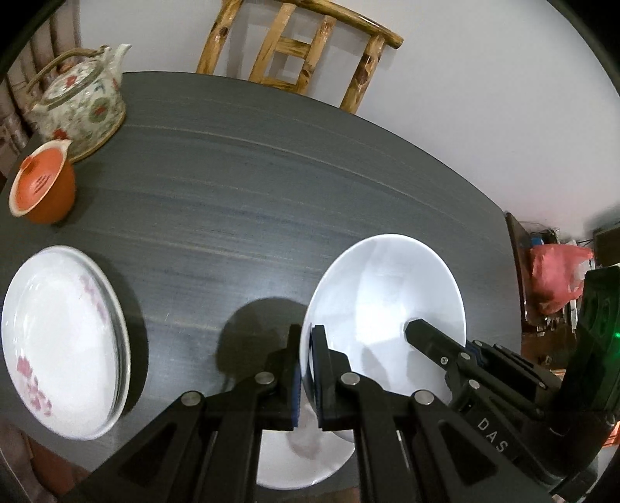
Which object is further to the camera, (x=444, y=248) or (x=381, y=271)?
(x=444, y=248)

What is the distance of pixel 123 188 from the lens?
199mm

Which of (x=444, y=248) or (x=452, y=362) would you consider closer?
(x=452, y=362)

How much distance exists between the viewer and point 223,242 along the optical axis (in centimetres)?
23.0

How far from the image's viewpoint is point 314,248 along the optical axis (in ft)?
0.87

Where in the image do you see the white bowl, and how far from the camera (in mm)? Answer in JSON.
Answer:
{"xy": [387, 298], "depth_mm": 151}

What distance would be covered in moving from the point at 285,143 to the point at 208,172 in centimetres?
11.4

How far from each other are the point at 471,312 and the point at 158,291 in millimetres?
478

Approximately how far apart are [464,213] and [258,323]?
0.47 metres

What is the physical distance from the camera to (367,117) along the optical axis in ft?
1.83

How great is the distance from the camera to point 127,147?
0.685 feet

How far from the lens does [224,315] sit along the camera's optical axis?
213 millimetres

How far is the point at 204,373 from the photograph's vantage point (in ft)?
0.63

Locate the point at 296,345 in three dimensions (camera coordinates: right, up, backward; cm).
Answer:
(-0.4, -3.4, -9.8)

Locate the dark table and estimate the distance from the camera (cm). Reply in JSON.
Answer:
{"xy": [271, 201], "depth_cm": 26.2}

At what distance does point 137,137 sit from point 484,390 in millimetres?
398

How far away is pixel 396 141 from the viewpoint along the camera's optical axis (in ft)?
1.30

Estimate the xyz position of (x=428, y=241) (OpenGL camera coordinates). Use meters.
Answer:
(0.199, 0.041, -0.348)

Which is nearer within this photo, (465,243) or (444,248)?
(444,248)
